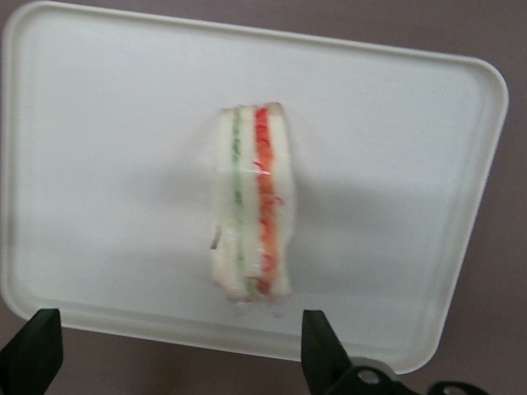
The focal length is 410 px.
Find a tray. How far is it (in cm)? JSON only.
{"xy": [87, 137], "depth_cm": 32.8}
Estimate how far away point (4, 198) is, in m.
0.344
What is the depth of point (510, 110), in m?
0.306
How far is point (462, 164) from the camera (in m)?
0.316
